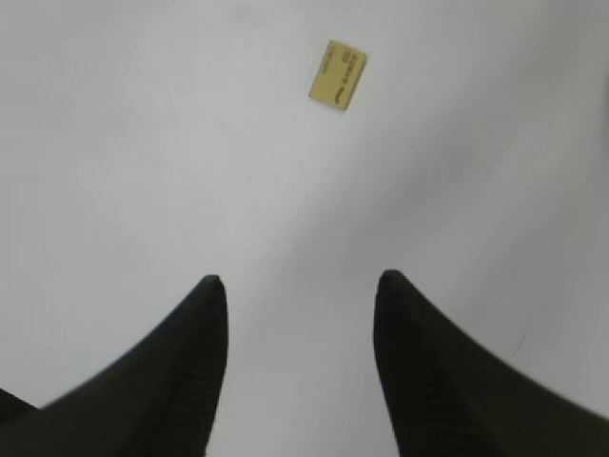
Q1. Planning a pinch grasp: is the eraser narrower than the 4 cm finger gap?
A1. Yes

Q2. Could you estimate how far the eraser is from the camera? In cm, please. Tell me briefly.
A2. The scene depth at the eraser is 25 cm.

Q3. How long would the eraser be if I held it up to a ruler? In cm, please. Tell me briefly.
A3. Lengthwise, the eraser comes in at around 3 cm.

